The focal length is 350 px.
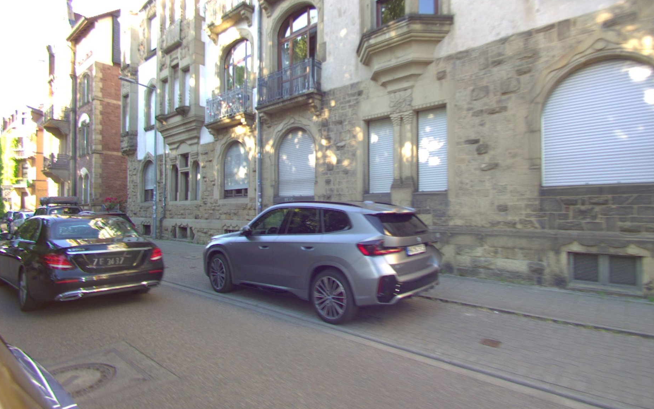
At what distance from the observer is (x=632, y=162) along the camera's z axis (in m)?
5.85

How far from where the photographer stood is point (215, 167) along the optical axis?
13640mm

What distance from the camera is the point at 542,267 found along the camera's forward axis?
6.40 metres

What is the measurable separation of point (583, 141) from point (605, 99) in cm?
74

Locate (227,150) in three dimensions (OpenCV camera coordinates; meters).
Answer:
(-3.78, -2.00, 13.34)

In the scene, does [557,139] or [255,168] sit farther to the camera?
[255,168]

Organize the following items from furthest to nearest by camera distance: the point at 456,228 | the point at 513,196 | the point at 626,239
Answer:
the point at 456,228 > the point at 513,196 > the point at 626,239

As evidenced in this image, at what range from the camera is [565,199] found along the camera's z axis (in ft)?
20.6

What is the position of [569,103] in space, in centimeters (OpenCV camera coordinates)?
(438, -177, 643)

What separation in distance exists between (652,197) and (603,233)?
816mm

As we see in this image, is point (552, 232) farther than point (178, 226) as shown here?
No

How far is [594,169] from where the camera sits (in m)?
6.20

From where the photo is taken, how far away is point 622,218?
5.78 meters

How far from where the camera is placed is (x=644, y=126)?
577cm

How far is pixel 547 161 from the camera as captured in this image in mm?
6617

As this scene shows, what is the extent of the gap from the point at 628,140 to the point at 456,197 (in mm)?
2884

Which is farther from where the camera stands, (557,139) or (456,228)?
(456,228)

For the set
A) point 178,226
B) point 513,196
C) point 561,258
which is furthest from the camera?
point 178,226

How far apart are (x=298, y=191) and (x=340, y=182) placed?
6.14 feet

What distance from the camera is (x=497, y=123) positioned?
23.0 ft

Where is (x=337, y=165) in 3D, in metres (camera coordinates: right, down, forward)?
(0.27, -1.03, 9.65)

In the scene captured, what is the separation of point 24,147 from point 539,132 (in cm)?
5580

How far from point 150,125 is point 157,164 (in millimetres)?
2601
